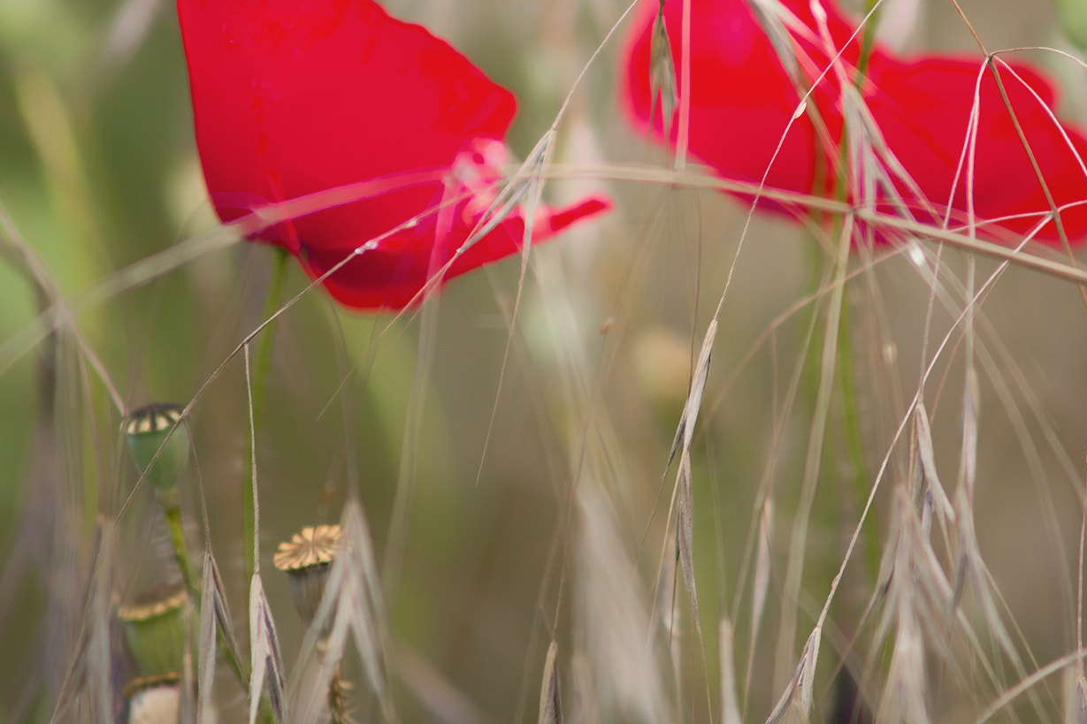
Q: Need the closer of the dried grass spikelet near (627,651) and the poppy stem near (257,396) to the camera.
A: The dried grass spikelet
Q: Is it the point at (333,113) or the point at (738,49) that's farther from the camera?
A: The point at (738,49)
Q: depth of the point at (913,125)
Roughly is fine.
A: Roughly 210 mm
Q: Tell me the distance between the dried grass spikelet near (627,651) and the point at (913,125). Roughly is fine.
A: Roughly 93 mm
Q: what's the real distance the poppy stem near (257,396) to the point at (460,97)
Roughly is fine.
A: Roughly 52 mm
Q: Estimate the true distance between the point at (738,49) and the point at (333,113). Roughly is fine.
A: Roughly 73 mm
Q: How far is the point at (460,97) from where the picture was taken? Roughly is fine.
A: Roughly 192 mm
